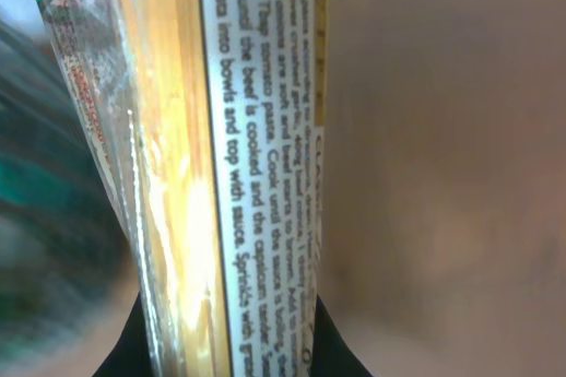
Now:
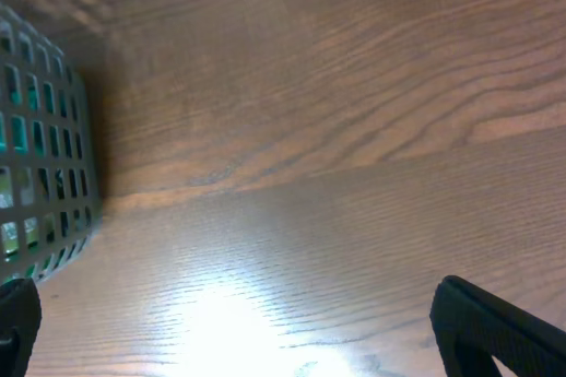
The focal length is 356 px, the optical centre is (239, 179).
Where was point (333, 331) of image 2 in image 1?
out of view
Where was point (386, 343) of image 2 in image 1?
out of view
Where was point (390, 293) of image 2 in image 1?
out of view
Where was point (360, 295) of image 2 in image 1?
out of view
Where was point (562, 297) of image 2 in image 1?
out of view
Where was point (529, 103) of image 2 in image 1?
out of view
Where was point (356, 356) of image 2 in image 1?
out of view
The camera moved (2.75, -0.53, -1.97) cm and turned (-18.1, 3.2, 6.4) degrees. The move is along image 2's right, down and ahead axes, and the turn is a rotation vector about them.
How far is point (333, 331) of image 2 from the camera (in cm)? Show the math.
In image 1: out of view, so can't triangulate
Estimated depth ≈ 34.7 cm
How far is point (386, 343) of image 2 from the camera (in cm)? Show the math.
In image 1: out of view, so can't triangulate
Estimated depth ≈ 33.8 cm
